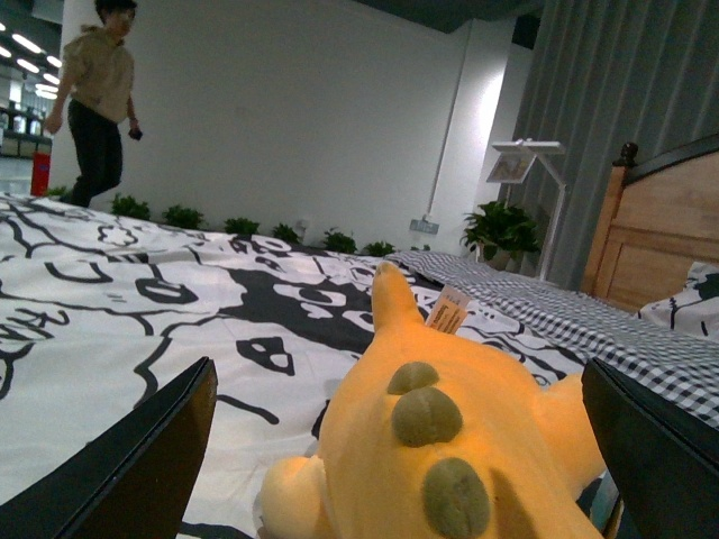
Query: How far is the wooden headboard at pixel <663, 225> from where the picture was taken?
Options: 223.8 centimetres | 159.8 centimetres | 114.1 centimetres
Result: 159.8 centimetres
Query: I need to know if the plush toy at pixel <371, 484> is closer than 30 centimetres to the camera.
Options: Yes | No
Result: Yes
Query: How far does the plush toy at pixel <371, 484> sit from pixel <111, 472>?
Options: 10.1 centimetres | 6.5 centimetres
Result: 10.1 centimetres
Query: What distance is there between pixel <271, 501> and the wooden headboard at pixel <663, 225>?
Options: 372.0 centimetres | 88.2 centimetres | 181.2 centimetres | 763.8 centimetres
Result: 181.2 centimetres
